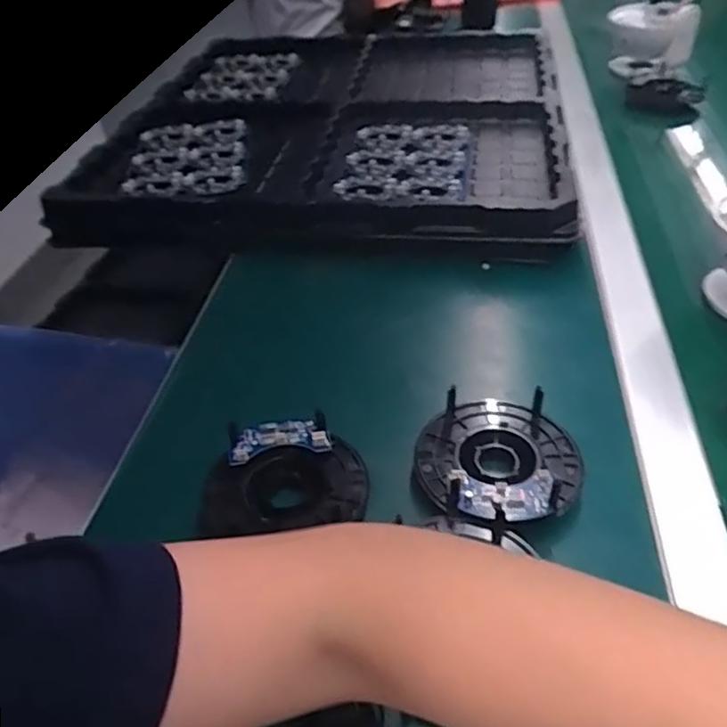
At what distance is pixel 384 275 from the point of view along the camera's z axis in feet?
2.10

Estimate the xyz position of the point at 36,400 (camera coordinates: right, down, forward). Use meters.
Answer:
(-0.434, 0.049, 0.865)

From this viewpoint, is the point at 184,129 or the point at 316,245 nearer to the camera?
the point at 316,245

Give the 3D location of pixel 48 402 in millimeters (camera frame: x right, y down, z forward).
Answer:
(-415, 51, 856)

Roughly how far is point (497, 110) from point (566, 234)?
29.9 cm

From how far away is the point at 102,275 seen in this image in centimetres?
135.1

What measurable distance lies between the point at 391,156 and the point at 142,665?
59.8 cm

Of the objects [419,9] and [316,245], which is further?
[419,9]

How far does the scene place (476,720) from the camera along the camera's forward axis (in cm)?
20.2

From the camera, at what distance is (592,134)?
86.3cm

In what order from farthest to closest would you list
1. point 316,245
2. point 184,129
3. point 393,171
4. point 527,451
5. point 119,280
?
point 119,280, point 184,129, point 393,171, point 316,245, point 527,451

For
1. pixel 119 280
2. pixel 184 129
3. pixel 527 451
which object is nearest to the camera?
pixel 527 451

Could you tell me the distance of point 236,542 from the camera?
230 millimetres

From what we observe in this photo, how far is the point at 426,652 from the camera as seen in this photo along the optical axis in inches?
7.89

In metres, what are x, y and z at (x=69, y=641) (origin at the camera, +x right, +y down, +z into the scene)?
(-0.106, 0.100, 0.235)

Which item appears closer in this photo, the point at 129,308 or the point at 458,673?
the point at 458,673

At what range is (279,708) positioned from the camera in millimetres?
217

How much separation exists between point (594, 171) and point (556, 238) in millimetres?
276

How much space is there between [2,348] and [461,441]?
693mm

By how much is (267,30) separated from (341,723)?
1013 millimetres

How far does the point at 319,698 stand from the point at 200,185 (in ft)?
1.94

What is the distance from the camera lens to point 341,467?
1.368 ft

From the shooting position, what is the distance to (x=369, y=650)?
8.08 inches
